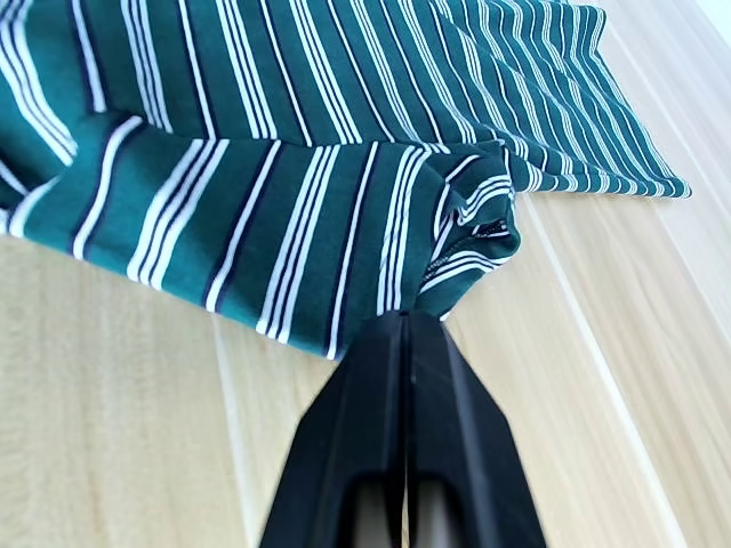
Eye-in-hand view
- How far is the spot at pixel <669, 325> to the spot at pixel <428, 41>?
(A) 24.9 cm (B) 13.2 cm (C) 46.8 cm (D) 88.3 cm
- (A) 24.9 cm
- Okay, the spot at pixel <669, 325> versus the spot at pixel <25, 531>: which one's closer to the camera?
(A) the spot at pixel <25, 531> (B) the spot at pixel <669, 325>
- (A) the spot at pixel <25, 531>
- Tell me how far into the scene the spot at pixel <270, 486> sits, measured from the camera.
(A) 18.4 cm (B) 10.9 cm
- (B) 10.9 cm
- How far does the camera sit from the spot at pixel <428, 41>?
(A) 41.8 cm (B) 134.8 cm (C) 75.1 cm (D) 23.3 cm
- (D) 23.3 cm
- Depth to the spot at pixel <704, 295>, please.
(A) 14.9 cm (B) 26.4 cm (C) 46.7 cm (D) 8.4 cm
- (B) 26.4 cm
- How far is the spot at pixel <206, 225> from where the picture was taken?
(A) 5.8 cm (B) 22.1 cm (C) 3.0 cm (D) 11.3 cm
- (D) 11.3 cm
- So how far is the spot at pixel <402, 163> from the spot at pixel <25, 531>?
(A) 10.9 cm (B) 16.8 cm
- (B) 16.8 cm
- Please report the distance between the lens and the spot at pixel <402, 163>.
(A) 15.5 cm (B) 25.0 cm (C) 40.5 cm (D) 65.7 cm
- (A) 15.5 cm
